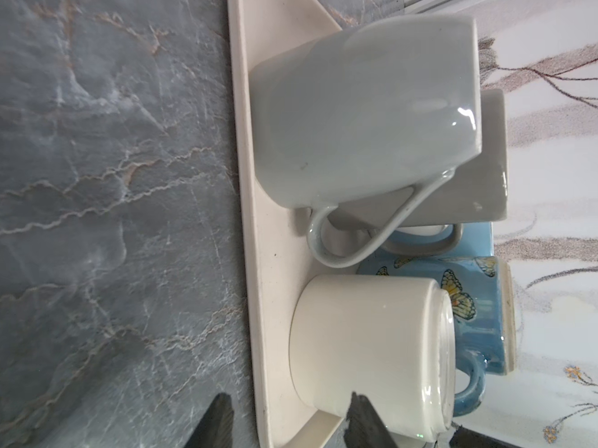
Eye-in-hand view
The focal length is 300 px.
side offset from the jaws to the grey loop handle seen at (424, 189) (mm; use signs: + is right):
62
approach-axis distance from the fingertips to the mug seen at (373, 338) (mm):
61
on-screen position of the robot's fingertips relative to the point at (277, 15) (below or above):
below
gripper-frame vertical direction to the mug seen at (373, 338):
down
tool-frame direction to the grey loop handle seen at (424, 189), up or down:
up
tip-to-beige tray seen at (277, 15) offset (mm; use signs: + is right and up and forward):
[-8, 117, 159]
